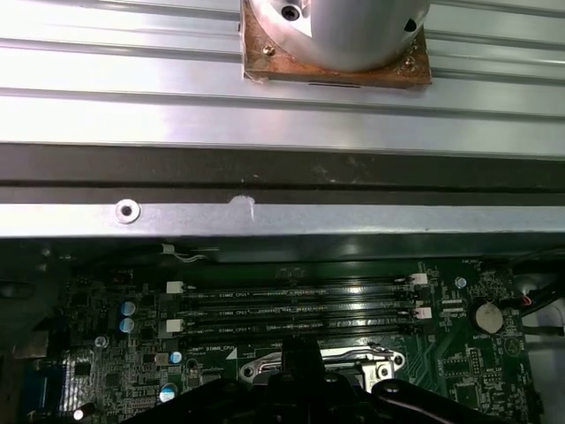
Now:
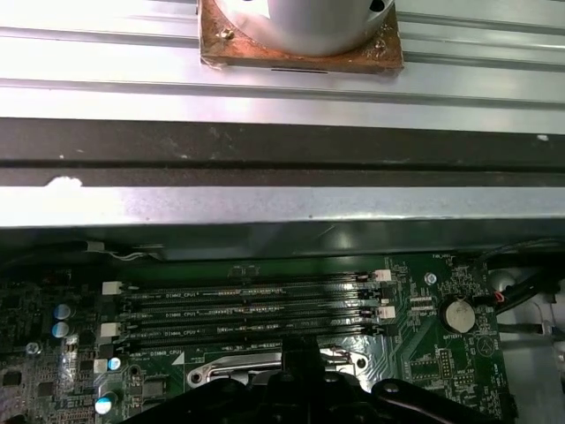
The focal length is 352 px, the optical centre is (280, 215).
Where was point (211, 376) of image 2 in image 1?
[262, 370]
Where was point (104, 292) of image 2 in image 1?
[168, 291]
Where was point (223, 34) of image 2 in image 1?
[265, 51]
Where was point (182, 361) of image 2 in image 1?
[235, 356]
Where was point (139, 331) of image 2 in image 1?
[196, 328]
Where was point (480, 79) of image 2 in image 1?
[503, 94]
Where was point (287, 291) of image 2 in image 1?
[330, 292]
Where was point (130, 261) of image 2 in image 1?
[188, 263]
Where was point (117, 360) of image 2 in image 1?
[179, 354]
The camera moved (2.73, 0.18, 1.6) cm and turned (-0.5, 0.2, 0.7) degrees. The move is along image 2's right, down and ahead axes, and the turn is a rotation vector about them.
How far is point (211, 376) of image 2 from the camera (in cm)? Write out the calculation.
Same point in image 1: (262, 370)
Lens distortion: small
Corrected for the turn = (262, 370) rotated by (0.5, -0.2, -0.7) degrees = (263, 367)
Shift in x = 263 - 211 = 52 px
Pixels from centre = 263 - 280 = -17 px
Depth = (focal length * move right - pixels from centre * move ahead) / shift = (352 * 2.73 - (-17) * 1.6) / 52 = (960.96 - (-27.2)) / 52 = 988.16 / 52 = 19.0 cm
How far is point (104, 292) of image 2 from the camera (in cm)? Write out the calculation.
Same point in image 1: (168, 291)
Lens distortion: small
Corrected for the turn = (168, 291) rotated by (0.5, -0.2, -0.7) degrees = (168, 289)
Shift in x = 168 - 104 = 64 px
Pixels from centre = 168 - 280 = -112 px
Depth = (focal length * move right - pixels from centre * move ahead) / shift = (352 * 2.73 - (-112) * 1.6) / 64 = (960.96 - (-179.2)) / 64 = 1140.16 / 64 = 17.8 cm
